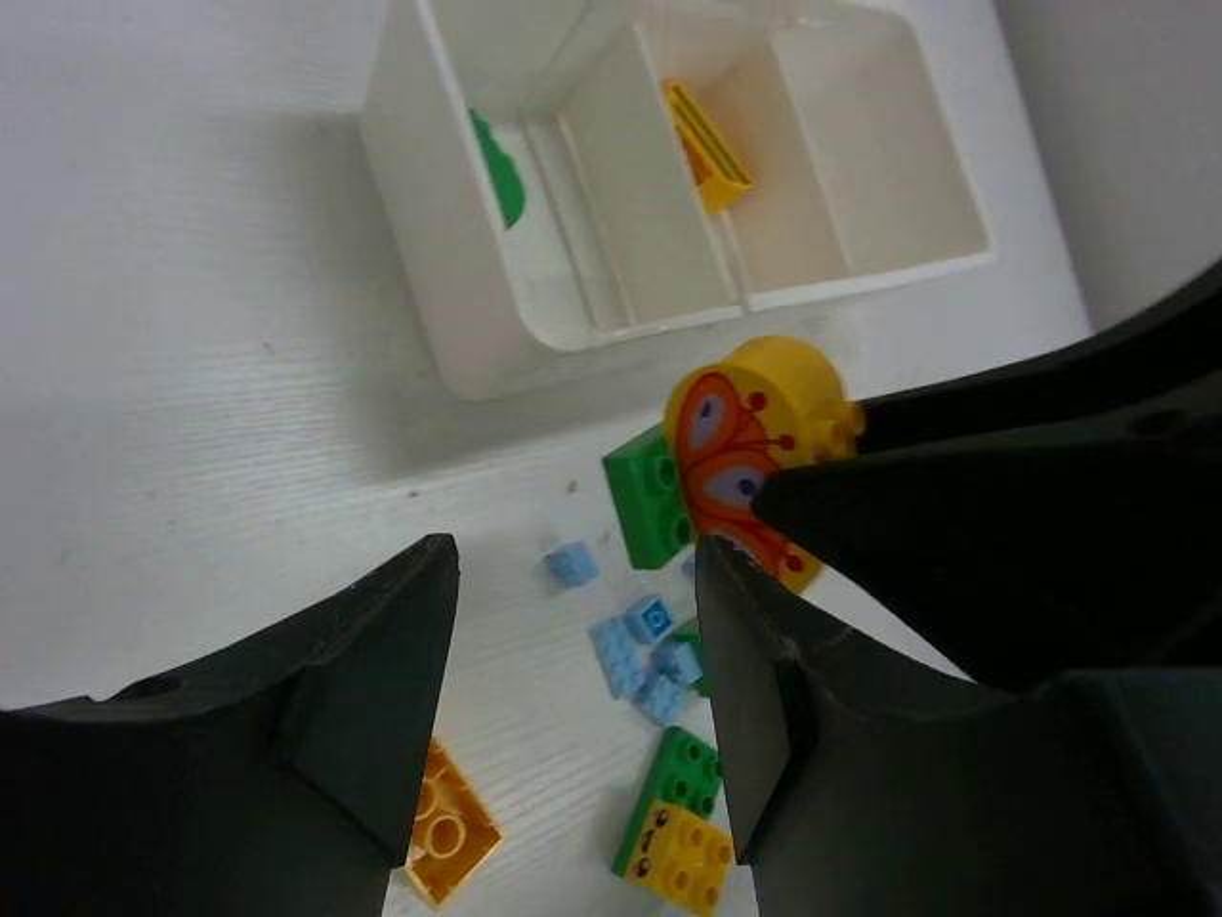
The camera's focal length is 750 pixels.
Is the width of the green lego near 642,476 smaller than 30 mm?
Options: Yes | No
=> Yes
hey, quick one: if someone slid the green brick near 684,639 over to the green lego near 642,476, would it be getting closer to the camera or farther from it?
Options: farther | closer
=> closer
Answer up or down. In the frame, which way is the green lego near 642,476 from the green brick near 684,639?
Options: up | down
=> up
